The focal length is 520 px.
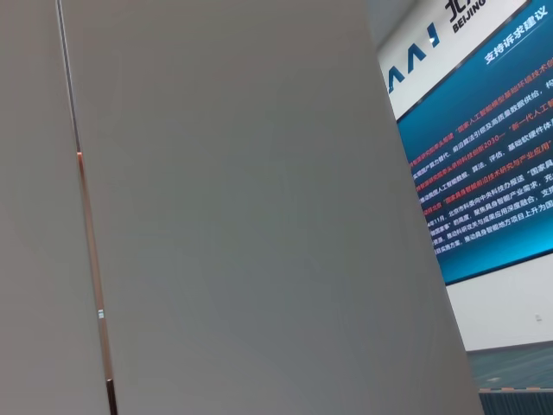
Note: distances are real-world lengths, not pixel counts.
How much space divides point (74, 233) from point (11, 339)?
0.340 feet

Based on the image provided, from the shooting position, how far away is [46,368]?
43.6 centimetres

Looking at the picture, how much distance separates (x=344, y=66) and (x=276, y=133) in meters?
0.156

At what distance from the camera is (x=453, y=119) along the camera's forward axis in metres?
5.433

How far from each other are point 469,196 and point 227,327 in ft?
17.295

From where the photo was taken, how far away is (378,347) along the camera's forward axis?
58.3 cm

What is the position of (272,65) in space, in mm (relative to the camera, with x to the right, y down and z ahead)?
(-12, -177, 648)

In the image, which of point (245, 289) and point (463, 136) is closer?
point (245, 289)

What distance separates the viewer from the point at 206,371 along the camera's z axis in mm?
492

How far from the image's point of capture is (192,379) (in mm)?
484

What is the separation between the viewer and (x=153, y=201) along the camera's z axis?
525 millimetres

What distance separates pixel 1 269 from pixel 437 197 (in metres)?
5.617

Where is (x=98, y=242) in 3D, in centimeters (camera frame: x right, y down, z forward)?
(-17.1, 3.2, 49.0)

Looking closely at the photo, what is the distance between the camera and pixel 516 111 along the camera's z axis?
191.65 inches

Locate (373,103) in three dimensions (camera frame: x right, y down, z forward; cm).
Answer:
(12.2, -14.0, 70.0)

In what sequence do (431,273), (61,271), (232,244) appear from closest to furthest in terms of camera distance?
(61,271)
(232,244)
(431,273)

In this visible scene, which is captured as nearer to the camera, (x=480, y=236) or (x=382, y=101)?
(x=382, y=101)

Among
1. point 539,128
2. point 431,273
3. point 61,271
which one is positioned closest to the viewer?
point 61,271

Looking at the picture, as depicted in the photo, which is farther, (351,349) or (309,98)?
(309,98)

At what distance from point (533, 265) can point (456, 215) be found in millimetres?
1008

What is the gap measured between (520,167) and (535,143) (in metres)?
0.259

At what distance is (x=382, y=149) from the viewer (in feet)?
2.236

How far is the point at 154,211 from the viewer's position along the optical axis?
0.523 m
